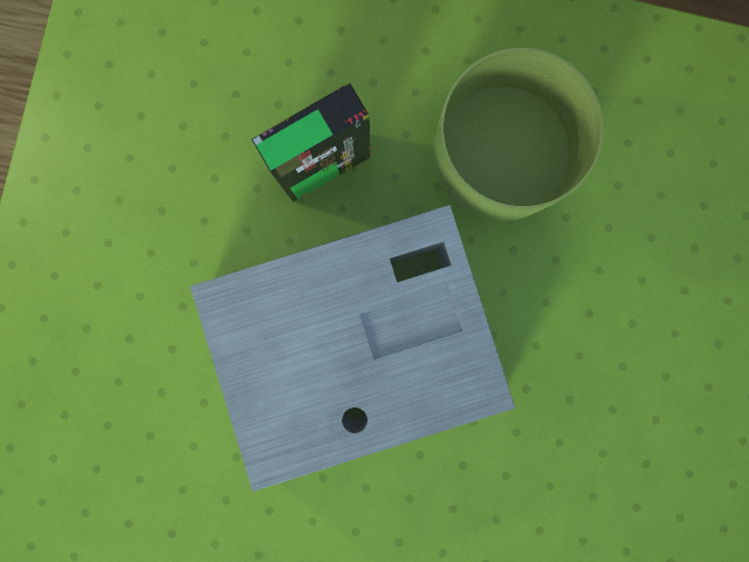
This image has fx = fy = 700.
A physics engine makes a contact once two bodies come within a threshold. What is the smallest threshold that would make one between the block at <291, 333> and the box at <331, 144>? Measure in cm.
4 cm
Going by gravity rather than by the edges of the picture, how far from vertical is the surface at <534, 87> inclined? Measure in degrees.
2 deg
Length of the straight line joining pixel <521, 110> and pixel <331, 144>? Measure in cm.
17 cm
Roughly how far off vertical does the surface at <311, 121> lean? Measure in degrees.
90 deg
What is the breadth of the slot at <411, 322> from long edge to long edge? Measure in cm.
3 cm
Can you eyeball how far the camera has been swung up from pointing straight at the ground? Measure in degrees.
2 deg
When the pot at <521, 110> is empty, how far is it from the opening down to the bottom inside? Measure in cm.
7 cm
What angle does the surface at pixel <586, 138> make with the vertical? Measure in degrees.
1 deg
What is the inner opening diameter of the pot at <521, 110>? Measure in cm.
10 cm
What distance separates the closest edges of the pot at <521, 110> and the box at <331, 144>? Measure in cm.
5 cm
